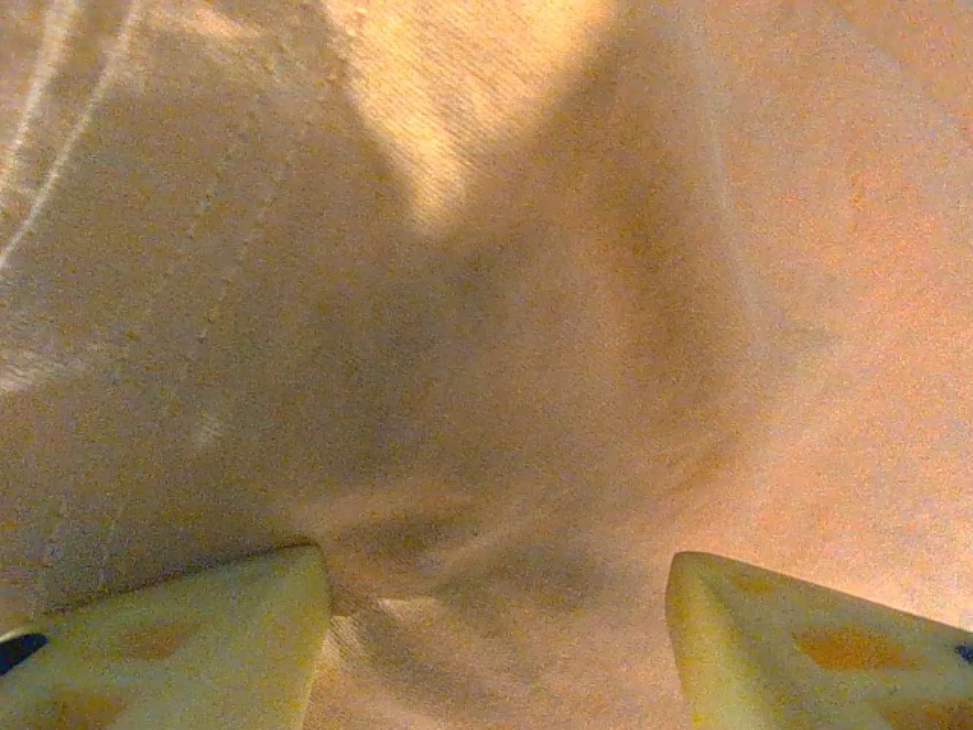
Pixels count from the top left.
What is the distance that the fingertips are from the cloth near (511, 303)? About 4.4 cm.
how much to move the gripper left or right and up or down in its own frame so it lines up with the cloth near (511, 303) Right: 0.2 cm / up: 3.9 cm.
